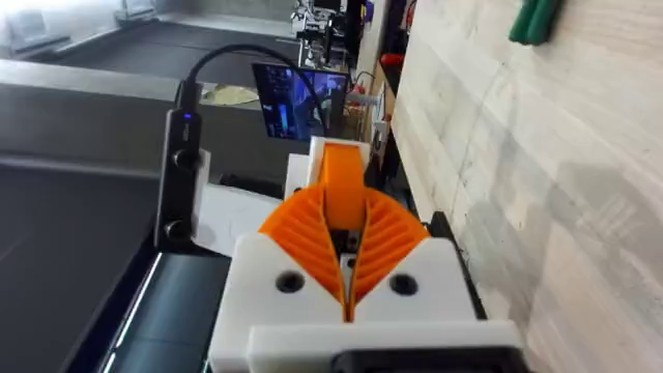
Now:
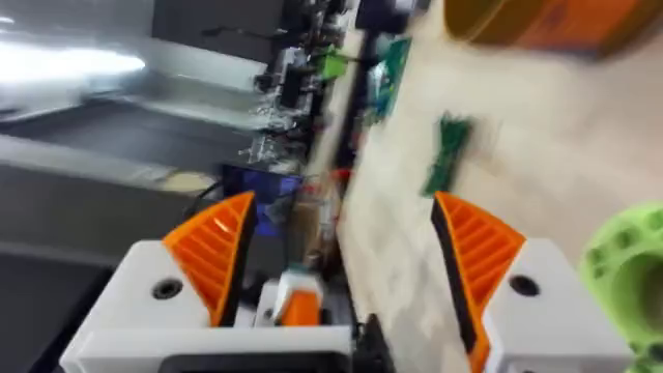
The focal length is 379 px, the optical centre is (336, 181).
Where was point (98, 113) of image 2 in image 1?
[139, 35]
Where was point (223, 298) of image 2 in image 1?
on the gripper
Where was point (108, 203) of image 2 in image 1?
[158, 123]
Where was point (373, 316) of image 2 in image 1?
[439, 214]
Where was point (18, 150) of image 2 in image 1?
[67, 77]
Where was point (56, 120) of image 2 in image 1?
[101, 46]
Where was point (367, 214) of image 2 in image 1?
[425, 97]
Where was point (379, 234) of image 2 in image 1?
[443, 115]
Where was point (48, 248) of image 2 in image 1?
[114, 169]
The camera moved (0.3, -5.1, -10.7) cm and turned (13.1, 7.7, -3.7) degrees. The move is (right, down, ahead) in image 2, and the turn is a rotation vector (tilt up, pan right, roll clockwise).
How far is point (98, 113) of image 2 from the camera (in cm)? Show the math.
Same point in image 1: (139, 35)
Lens distortion: small
Corrected for the turn = (139, 35) rotated by (-13.1, -7.7, 3.7) degrees = (92, 107)
Parallax in x = 92 - 98 = -6 px, too small to triangulate
Depth by eye ≈ 403.4 cm
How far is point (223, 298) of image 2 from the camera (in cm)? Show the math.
Same point in image 1: it moves with the camera, so can't triangulate
Depth by eye ≈ 11.5 cm
